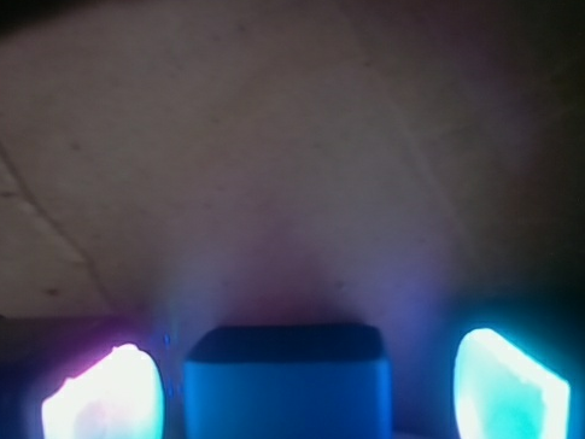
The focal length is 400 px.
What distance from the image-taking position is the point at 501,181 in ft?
0.273

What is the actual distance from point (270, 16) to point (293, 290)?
0.185 feet

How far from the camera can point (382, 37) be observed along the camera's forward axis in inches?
3.08

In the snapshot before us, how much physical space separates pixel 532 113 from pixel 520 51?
1.3 cm

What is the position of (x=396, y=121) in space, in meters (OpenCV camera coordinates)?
(0.021, -0.020, 0.081)

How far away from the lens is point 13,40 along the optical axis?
7.6 centimetres

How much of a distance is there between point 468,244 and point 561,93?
3.8cm

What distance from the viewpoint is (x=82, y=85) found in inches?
3.06

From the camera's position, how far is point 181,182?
0.268 feet

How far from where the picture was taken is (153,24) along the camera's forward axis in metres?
0.076

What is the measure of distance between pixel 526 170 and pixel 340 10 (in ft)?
0.169

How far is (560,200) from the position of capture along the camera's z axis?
0.277 ft

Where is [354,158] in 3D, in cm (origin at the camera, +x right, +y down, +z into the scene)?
(1.3, -1.2, 8.2)

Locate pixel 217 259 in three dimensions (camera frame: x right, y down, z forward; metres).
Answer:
(-0.016, 0.009, 0.085)

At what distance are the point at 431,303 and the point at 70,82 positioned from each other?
0.292ft

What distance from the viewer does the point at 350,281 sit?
86mm

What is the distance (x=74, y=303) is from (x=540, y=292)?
4.09 inches

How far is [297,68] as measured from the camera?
0.257 ft
